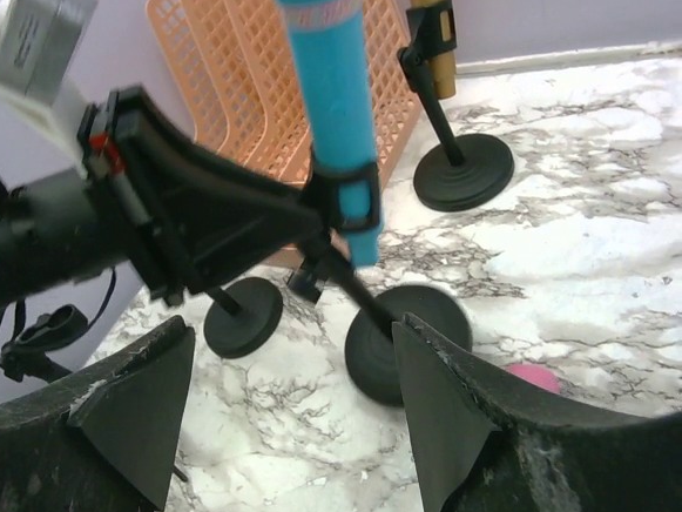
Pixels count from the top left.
does the tool need to go right to center on the stand @ (x=242, y=320)
1: Yes
2: No
2

The distance from the gripper fingertips to the cyan microphone is what?
1: 0.04m
2: 0.07m
3: 0.12m
3

How far forward of the tool tip is the stand @ (x=242, y=320), along the tool axis?
1: 0.36m
2: 0.14m
3: 0.22m
4: 0.09m
3

